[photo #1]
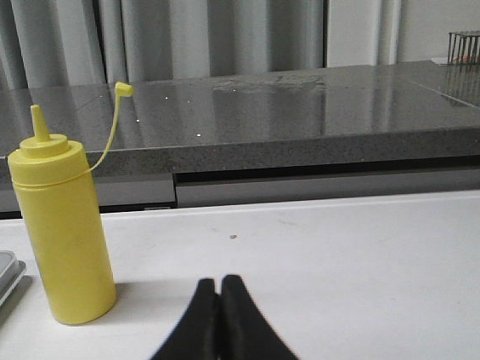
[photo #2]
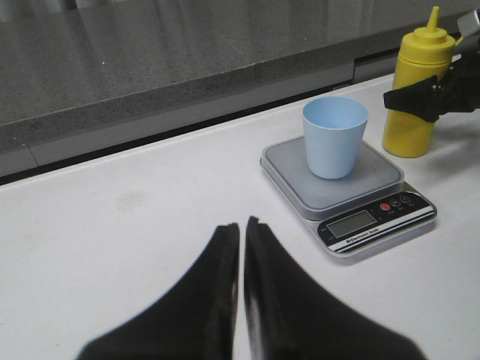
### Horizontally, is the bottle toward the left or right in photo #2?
Right.

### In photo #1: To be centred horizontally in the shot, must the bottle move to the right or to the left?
Right.

